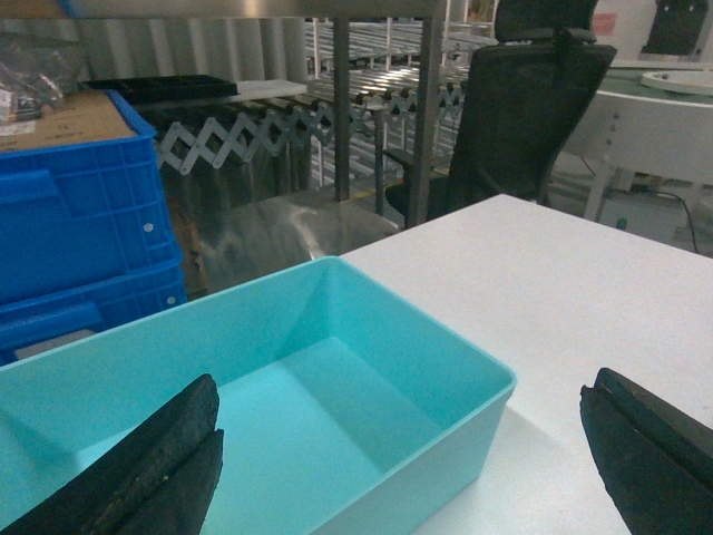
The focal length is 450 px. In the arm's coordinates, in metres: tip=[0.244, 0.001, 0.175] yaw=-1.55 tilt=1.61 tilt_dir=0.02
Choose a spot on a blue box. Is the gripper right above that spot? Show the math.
Blue box: at (334, 378)
Spot straight below the gripper: below the picture
Gap right in the picture ≈ -0.043 m
Gap up in the picture ≈ 0.274 m
Picture right, in the arm's axes = (cos(yaw), sin(yaw)) = (cos(-1.55), sin(-1.55)) = (0.021, -1.000)
Picture up, in the arm's axes = (-sin(yaw), cos(yaw)) = (1.000, 0.021)
Move = gap right · picture right + gap up · picture up = -0.043 · (0.021, -1.000) + 0.274 · (1.000, 0.021) = (0.273, 0.049) m
Goal = tip + move = (0.244, 0.001) + (0.273, 0.049) = (0.517, 0.050) m
Length of the move = √(0.273² + 0.049²) = 0.277 m
Lined up (within 0.02 m)? 0.277 ≥ 0.02, so no
